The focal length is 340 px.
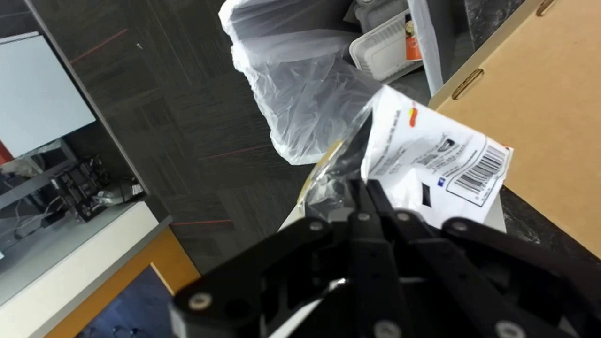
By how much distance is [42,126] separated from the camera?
208.0cm

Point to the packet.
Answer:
(437, 150)

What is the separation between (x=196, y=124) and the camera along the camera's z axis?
2.004 metres

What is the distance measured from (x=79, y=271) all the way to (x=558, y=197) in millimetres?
2454

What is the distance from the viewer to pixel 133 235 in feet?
8.006

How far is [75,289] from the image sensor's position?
206.5 centimetres

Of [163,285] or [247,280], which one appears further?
[163,285]

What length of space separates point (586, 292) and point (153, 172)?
2.634m

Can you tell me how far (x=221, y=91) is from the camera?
1.796 m

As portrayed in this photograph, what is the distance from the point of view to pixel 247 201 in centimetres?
217.4

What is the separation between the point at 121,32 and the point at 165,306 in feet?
7.156

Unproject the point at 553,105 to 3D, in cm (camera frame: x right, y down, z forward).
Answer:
(23.4, -6.0, 32.2)

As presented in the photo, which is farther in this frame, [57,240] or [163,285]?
[163,285]

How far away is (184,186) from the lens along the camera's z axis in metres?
2.384

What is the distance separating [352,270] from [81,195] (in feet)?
9.852

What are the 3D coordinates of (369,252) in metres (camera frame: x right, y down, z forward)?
(0.019, 0.024, 0.098)

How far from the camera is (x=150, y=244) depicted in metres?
2.609

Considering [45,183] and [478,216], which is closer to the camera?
[478,216]
